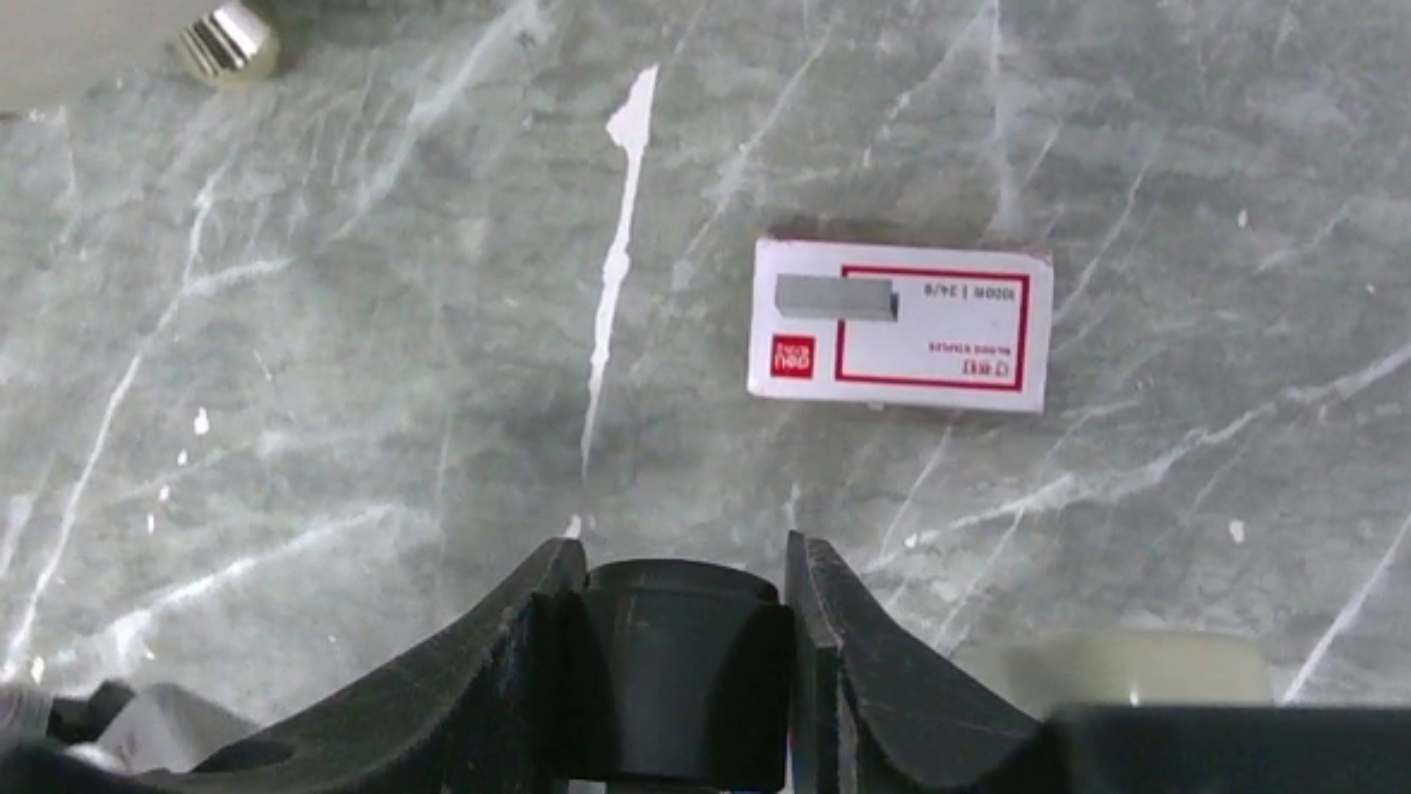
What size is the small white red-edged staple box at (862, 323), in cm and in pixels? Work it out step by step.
Actual span: about 6.8 cm
Edges: (753, 317), (1048, 334)
Span in pixels = sqrt((1048 - 753)^2 + (334 - 317)^2) = 295 px
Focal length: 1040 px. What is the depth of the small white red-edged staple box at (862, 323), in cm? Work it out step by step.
Depth = focal length * actual span / span in pixels = 1040 * 6.8 / 295 = 24.0 cm
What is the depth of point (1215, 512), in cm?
25.4
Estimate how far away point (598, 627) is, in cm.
12.9
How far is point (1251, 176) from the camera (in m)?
0.248
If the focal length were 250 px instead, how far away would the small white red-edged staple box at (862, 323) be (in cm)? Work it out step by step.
Depth = focal length * actual span / span in pixels = 250 * 6.8 / 295 = 5.8 cm
